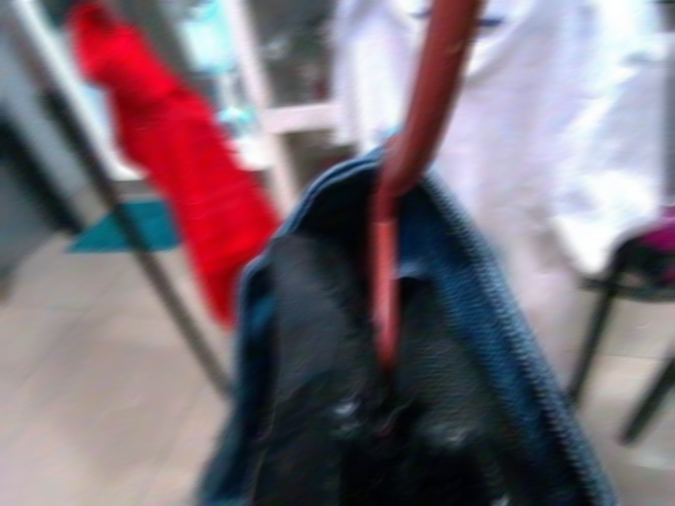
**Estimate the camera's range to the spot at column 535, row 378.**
About 2.9 inches

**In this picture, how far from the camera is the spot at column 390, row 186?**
About 3.0 inches

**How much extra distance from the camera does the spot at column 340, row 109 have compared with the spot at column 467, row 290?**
About 19.9 inches

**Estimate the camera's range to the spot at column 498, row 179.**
About 19.5 inches

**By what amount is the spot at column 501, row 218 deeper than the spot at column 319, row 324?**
About 18.0 inches

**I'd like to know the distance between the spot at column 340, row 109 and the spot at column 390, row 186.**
About 21.5 inches

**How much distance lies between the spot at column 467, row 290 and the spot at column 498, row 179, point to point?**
About 17.6 inches

